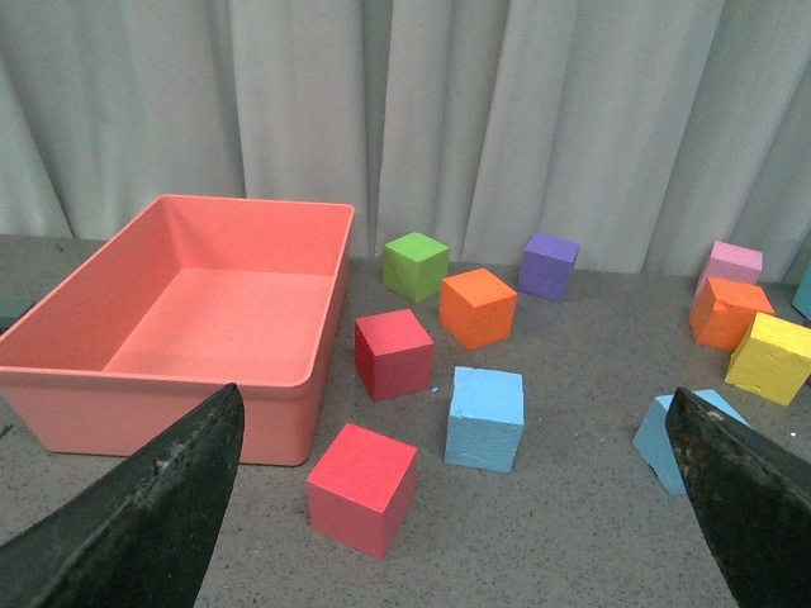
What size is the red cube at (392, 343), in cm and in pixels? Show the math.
True size ≈ 8.1 cm
Opposite edges: (386, 313), (402, 394)
Size in the image = √((402 − 386)² + (394 − 313)²) = 83 px
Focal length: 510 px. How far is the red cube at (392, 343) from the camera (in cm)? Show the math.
Distance = focal length × true size ÷ size in the image = 510 × 8.1 ÷ 83 = 49.8 cm
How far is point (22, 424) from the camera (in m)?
0.450
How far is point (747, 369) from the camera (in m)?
0.532
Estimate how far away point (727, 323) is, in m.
0.581
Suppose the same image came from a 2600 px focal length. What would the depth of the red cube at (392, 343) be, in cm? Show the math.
Distance = focal length × true size ÷ size in the image = 2600 × 8.1 ÷ 83 = 253.7 cm
